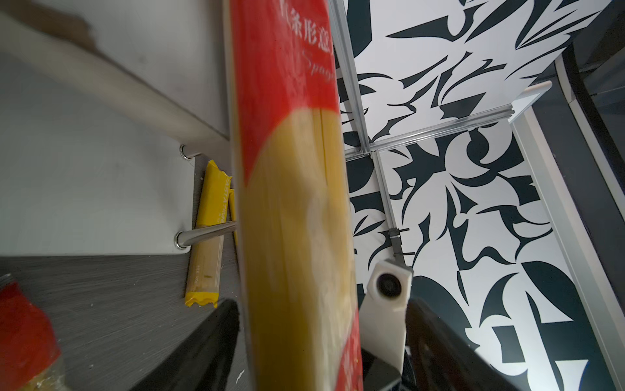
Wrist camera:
Between the point at (152, 273) and the point at (159, 367), what's the distance (m)? Number only.
0.424
How long would a straight line from the point at (84, 137) to the point at (481, 341) be (m)? Number only.
1.052
the point at (481, 341) further than 0.31 metres from cam
Yes
Is the point at (439, 238) nearer the camera than the point at (84, 137) is?
No
State how much farther from the camera the point at (470, 311) is than the point at (159, 367). Use m. Number only.
0.660
Is the point at (152, 273) nearer the camera than the point at (405, 251) is?
Yes
How far does the point at (405, 251) sit from the point at (439, 238) (m)? Number only.
0.124
